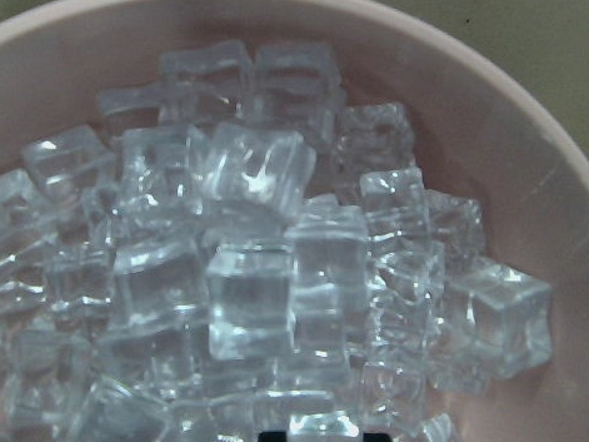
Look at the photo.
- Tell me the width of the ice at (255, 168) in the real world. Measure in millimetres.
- 28 millimetres.
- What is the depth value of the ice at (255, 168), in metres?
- 0.153 metres.
